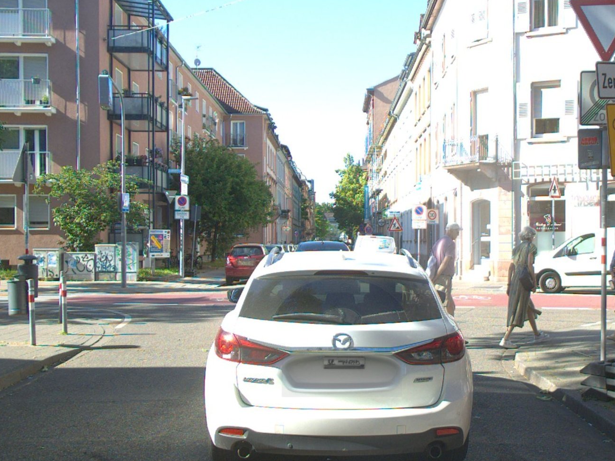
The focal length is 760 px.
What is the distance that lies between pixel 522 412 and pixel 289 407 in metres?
3.27

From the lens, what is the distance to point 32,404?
25.2ft

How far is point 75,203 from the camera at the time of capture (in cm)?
3048

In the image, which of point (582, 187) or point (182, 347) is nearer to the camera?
point (182, 347)

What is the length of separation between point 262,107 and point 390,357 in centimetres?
7048

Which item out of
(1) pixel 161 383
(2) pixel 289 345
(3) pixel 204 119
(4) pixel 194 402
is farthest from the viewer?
(3) pixel 204 119

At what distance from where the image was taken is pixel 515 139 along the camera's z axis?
2801 centimetres

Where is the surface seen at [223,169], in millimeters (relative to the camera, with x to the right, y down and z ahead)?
(-4698, -3233, 43390)

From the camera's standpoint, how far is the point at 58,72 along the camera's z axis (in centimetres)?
3300

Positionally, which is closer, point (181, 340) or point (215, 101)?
point (181, 340)

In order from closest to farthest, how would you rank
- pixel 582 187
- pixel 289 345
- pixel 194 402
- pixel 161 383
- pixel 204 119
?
pixel 289 345 → pixel 194 402 → pixel 161 383 → pixel 582 187 → pixel 204 119

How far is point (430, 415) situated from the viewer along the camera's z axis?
14.5 feet

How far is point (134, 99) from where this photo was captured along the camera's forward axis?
3396 centimetres

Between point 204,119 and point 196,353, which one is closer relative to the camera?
point 196,353

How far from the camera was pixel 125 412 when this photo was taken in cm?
722

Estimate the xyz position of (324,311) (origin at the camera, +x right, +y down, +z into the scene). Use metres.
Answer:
(0.10, 0.45, 4.52)

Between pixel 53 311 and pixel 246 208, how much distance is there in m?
27.1

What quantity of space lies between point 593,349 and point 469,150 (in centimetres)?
2050

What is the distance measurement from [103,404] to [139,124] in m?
33.0

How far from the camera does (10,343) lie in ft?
36.8

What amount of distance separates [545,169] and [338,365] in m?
24.8

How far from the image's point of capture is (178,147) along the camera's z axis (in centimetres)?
4420

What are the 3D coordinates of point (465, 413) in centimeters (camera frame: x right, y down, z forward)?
(94, 104, 447)
